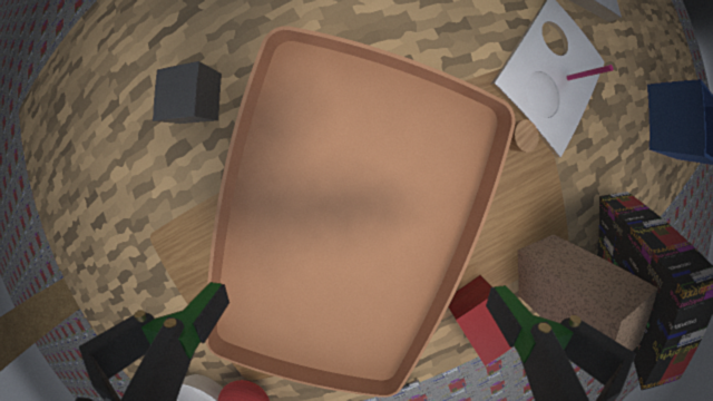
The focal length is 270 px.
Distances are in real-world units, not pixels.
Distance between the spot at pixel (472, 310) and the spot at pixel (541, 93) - 22.6 cm
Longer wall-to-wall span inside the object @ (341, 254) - 32.0 cm
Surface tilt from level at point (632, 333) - 0°
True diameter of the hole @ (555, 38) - 4.2 cm
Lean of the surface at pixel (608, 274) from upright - 0°
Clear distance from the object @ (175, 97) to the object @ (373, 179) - 3.0 cm
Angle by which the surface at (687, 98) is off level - 90°
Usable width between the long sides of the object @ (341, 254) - 21.2 cm
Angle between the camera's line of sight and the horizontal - 79°
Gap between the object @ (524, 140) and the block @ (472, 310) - 12.9 cm
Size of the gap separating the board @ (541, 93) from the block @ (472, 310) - 15.1 cm
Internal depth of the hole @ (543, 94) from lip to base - 0.3 cm
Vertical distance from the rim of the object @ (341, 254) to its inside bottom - 2.5 cm
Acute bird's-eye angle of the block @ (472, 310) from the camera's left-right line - 56°
